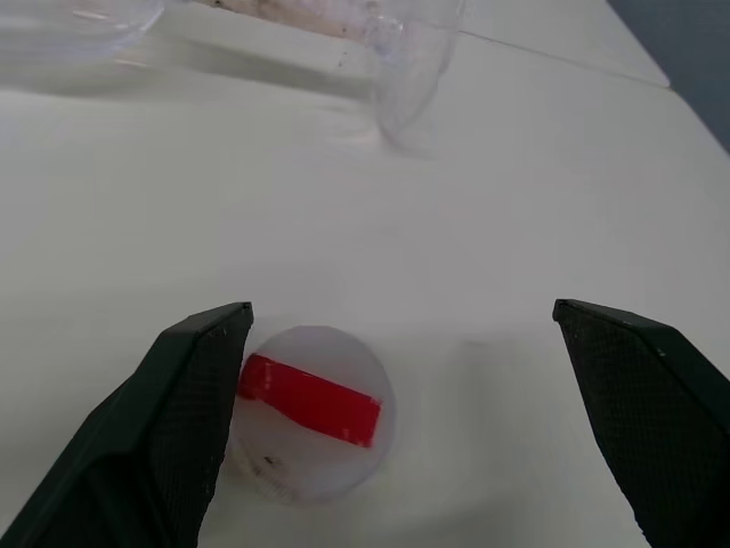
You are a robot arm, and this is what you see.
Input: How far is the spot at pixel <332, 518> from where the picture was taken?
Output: About 9.6 cm
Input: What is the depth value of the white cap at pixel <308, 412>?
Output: About 10.1 cm
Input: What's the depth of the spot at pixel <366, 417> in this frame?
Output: About 10.4 cm
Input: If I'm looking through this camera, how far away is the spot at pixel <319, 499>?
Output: About 9.7 cm
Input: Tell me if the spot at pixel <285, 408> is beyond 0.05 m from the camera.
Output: Yes
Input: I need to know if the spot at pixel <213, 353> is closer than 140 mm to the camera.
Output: Yes
